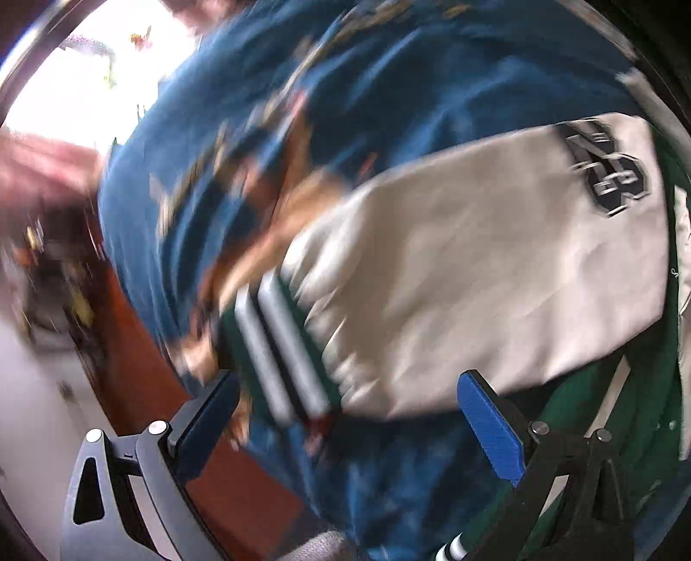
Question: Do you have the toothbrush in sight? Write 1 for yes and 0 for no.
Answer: 0

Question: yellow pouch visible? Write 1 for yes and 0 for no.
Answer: 0

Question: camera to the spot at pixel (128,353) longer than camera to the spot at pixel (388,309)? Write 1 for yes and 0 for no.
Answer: 1

